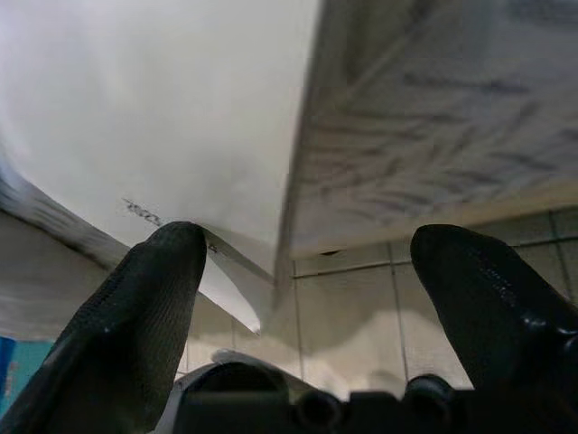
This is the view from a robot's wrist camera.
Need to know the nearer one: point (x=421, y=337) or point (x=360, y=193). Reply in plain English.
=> Weighing point (x=421, y=337) against point (x=360, y=193) for camera distance, the nearer is point (x=360, y=193).
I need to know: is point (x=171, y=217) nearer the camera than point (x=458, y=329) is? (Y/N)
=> N
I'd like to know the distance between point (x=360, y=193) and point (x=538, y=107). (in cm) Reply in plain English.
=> The distance separating point (x=360, y=193) and point (x=538, y=107) is roughly 7.0 centimetres.
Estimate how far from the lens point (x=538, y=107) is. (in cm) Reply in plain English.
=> Seen from the camera, point (x=538, y=107) lies at a depth of 9.0 centimetres.
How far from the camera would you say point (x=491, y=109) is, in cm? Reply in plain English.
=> From where the picture was taken, point (x=491, y=109) is about 9.3 centimetres away.
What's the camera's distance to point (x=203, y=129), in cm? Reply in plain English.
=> The distance from the camera to point (x=203, y=129) is 7.9 centimetres.
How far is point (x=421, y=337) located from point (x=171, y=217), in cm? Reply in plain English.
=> In the real scene, point (x=421, y=337) and point (x=171, y=217) are separated by 51.7 centimetres, point to point.
